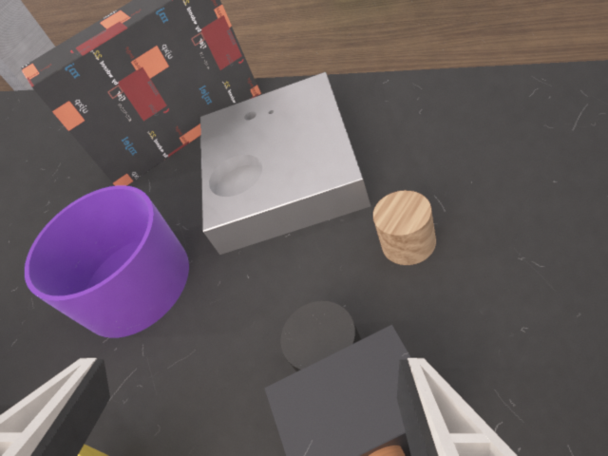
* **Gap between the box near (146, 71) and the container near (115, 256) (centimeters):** 8
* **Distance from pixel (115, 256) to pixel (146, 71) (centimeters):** 19
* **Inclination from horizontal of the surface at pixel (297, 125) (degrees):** 0
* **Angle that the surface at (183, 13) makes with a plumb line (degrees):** 0
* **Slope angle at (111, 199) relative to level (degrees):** 88
